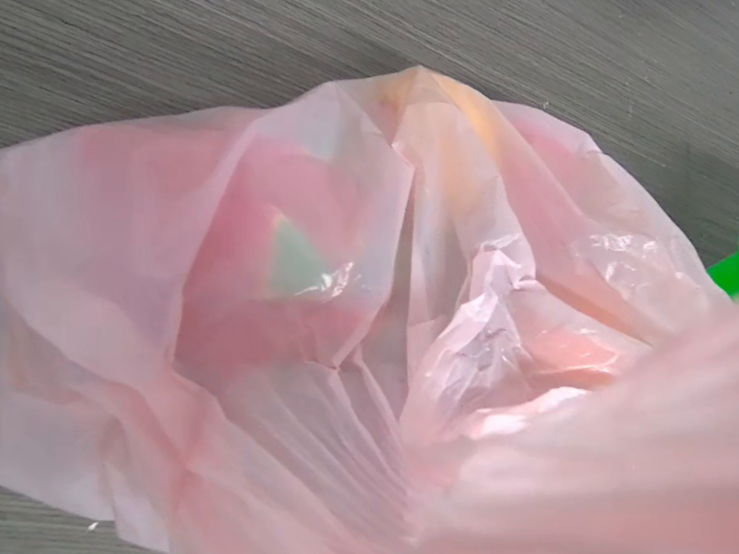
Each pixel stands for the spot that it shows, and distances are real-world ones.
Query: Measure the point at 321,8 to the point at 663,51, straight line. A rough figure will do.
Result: I'd say 30cm.
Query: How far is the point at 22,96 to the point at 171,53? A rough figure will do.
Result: Estimated: 7cm.
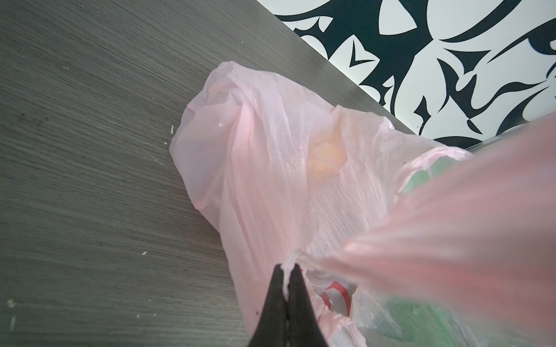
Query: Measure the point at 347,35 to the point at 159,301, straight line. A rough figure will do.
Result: I'd say 60cm.
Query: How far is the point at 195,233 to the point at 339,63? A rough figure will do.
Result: Estimated: 55cm.
